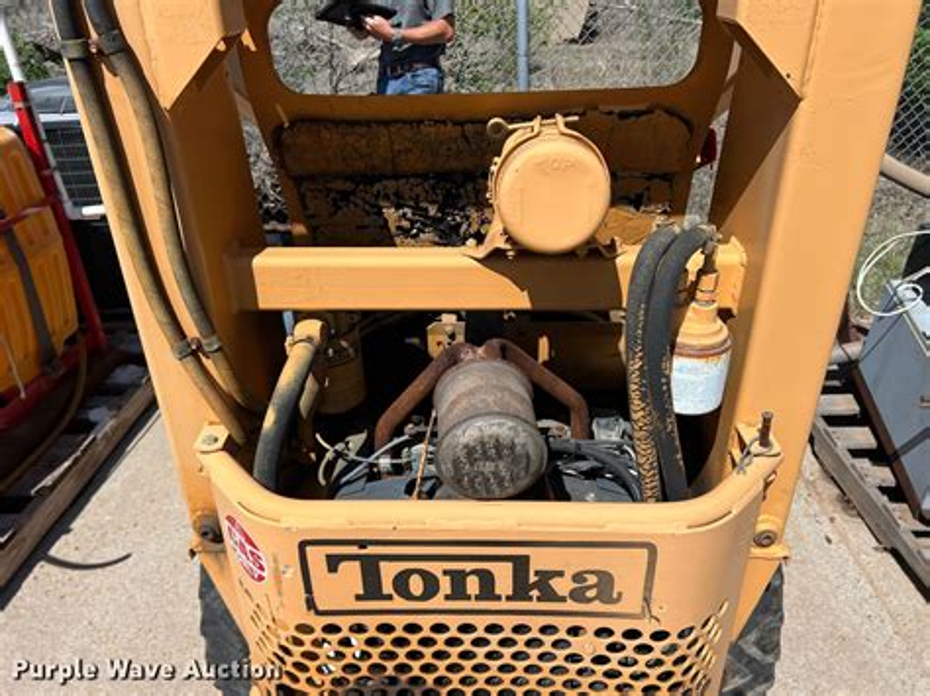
[request] Quick check: how far is the spot at pixel (x=267, y=591) from the spot at pixel (x=764, y=373) in meters? Digits only.
[reply] 0.75
[request] Along the viewing direction, how far away is the round metal canister at pixel (x=487, y=432) in meters? Digits only.
[reply] 1.56
[request] Next, the distance between the black rubber hose at pixel (x=638, y=359) and the round metal canister at pixel (x=487, y=432). (Unit: meters) Digits only.
[reply] 0.23
[request] How far from the camera would you say the tonka logo decal at pixel (x=477, y=577) is in meters? Digits only.
[reply] 1.54
[request] What's the camera's distance to the black rubber hose at pixel (x=638, y=359) in meters? Digits only.
[reply] 1.58
[request] how far away is the spot at pixel (x=817, y=104) from the camera in this shot
(Unit: meters) Digits only.
[reply] 1.42
[request] Estimate the distance from the camera to the spot at pixel (x=267, y=591). (Unit: meters) Digits only.
[reply] 1.58
[request] If I'm looking through this camera, how far away is the spot at pixel (x=764, y=373) in meters? Digits only.
[reply] 1.60
